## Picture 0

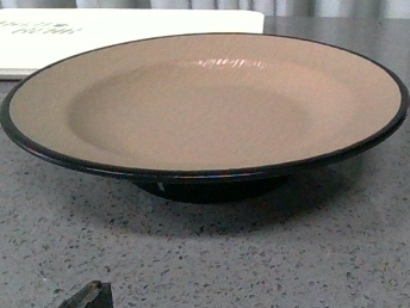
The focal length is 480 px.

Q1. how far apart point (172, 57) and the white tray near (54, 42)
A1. 27.0 cm

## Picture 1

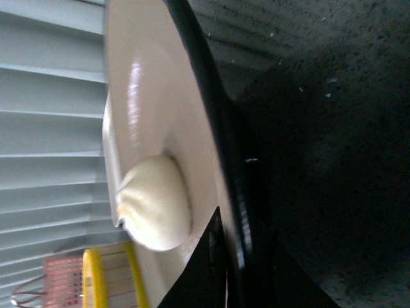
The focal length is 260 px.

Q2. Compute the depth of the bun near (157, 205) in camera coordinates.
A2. 14.9 cm

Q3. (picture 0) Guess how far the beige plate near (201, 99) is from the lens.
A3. 34.1 cm

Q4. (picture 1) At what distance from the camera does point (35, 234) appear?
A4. 100.8 cm

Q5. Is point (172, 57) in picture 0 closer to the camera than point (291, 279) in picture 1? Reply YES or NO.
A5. NO

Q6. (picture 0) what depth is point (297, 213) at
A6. 24.1 cm

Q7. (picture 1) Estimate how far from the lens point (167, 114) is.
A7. 15.9 cm

